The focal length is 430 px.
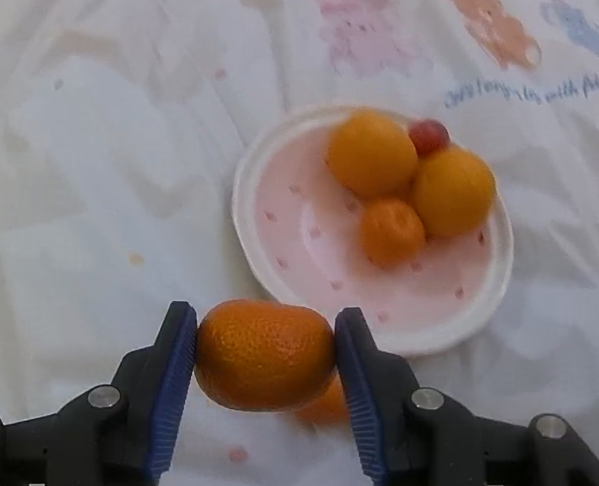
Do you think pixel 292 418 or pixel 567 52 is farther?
pixel 567 52

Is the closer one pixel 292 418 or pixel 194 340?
pixel 194 340

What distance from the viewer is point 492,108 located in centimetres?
33.6

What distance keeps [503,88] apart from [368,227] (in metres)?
0.209

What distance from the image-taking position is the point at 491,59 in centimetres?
37.6

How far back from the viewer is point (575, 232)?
0.294 metres

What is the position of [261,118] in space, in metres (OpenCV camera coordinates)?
(-0.028, -0.095, 0.315)

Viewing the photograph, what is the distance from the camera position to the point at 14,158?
269 millimetres

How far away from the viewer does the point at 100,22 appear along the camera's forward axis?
32.2 centimetres

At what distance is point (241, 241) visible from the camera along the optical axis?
250 mm

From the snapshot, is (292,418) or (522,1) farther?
(522,1)

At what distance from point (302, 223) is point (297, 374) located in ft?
0.618

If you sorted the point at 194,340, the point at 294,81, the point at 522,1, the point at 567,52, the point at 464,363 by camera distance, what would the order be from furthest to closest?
the point at 522,1 > the point at 567,52 > the point at 294,81 > the point at 464,363 > the point at 194,340

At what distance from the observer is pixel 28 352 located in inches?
8.46

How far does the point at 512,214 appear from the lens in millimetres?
303

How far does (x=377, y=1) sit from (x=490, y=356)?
0.367 metres

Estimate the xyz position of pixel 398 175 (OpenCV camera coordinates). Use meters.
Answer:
(0.066, -0.044, 0.278)

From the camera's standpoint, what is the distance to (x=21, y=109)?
283mm

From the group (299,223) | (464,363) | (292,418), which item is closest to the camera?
(292,418)

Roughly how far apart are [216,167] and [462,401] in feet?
0.742

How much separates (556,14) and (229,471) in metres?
0.602

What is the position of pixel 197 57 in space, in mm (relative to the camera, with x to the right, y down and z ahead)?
(-86, -158, 333)

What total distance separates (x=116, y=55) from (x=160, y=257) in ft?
0.651
